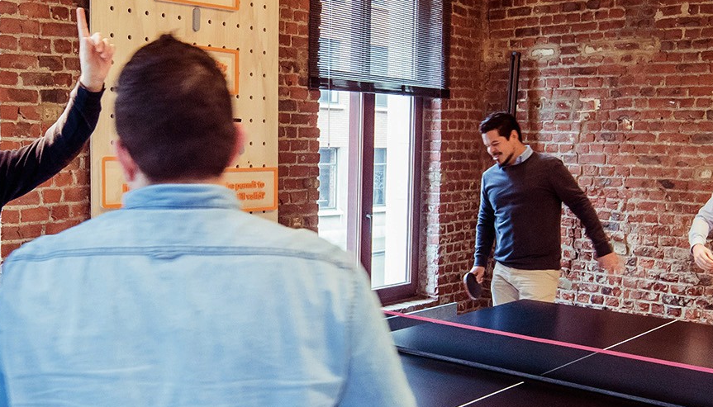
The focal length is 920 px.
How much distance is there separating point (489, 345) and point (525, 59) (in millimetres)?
3474

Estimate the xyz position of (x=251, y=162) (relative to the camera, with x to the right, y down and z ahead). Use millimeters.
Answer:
(-528, -206, 4632)

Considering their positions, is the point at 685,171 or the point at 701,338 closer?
the point at 701,338

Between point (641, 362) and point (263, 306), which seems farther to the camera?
point (641, 362)

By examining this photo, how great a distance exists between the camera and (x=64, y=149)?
2.50 metres

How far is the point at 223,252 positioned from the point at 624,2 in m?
5.26

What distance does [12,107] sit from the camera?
3641 millimetres

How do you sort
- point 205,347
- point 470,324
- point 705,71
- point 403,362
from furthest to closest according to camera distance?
point 705,71
point 470,324
point 403,362
point 205,347

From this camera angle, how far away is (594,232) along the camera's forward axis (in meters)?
4.81

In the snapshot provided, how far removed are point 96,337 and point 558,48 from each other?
17.9 feet

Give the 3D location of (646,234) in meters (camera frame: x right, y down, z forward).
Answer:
(1.81, 0.19, 5.82)

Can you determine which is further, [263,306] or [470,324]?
[470,324]

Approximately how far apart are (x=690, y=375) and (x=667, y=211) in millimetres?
3059

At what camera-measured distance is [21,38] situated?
366 cm

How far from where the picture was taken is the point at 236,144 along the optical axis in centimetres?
119

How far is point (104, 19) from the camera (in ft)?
12.9

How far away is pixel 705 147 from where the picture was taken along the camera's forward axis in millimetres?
5589

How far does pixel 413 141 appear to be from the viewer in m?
6.17

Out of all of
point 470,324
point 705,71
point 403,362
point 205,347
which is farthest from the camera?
point 705,71

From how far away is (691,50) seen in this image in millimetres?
5609

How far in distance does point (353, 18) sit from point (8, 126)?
95.3 inches

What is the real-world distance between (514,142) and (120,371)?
4028 millimetres

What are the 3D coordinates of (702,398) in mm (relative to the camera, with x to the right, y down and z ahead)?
(975, 550, 2604)
